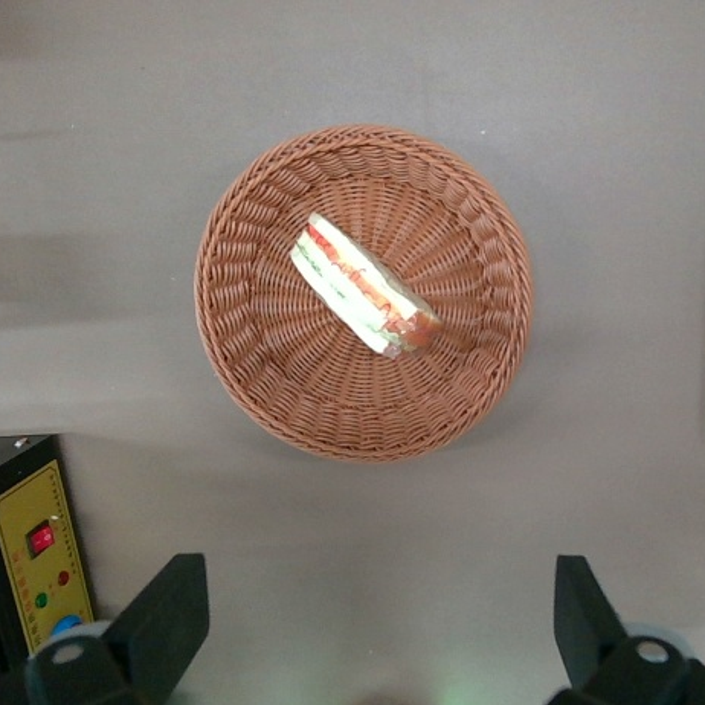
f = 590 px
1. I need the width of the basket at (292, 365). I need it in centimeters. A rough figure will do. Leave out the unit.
29
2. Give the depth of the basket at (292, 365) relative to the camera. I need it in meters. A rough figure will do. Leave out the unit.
0.57
